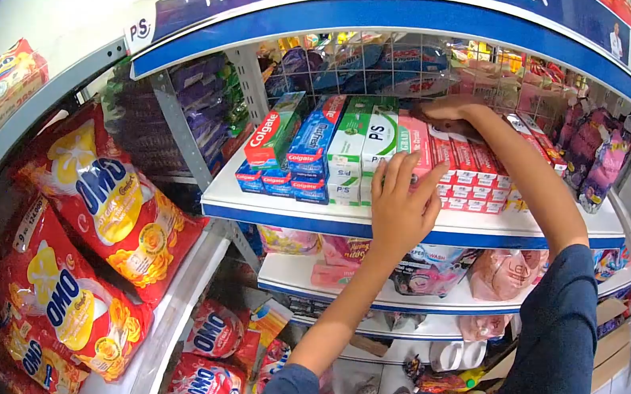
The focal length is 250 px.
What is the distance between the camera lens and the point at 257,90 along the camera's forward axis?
0.541 meters

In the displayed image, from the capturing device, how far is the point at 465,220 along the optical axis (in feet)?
1.018

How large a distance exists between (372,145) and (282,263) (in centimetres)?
45.4

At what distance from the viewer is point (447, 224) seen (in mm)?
312

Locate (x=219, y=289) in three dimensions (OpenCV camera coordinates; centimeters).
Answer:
(-30.7, 29.6, 70.4)

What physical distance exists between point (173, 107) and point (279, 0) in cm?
27.7

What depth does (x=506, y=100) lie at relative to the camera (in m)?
0.397

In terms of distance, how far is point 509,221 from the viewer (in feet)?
0.955

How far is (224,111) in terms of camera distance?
56.0 cm

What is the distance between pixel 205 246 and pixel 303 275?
289mm

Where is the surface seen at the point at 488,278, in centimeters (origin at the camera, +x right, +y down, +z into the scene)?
(39.5, 19.2, 44.3)

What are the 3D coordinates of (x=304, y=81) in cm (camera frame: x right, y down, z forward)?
(-3.0, -29.0, 57.4)

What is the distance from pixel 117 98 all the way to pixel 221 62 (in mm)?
290

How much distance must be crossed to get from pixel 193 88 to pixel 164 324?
487 mm

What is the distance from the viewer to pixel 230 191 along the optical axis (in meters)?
0.438

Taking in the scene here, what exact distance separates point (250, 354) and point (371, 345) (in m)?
0.602

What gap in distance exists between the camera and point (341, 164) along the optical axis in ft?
1.112

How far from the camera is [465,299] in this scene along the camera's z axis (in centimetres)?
50.8
